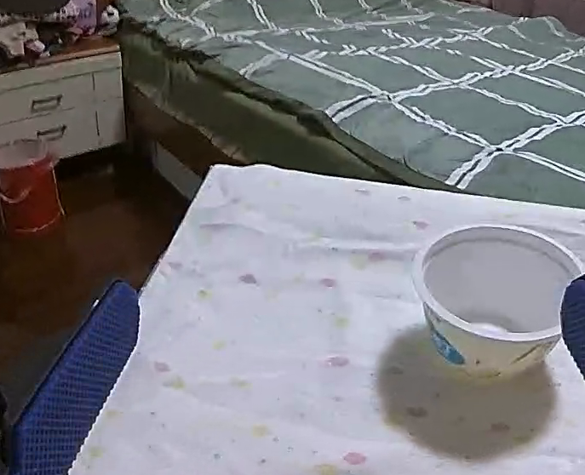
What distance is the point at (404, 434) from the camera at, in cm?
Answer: 23.4 cm
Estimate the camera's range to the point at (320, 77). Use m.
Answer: 1.256 m
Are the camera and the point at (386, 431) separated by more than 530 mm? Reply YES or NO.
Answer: NO
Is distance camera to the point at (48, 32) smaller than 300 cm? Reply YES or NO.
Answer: YES
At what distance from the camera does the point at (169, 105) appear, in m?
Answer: 1.569 m
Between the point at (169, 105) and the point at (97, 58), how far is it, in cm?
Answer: 37.5 cm
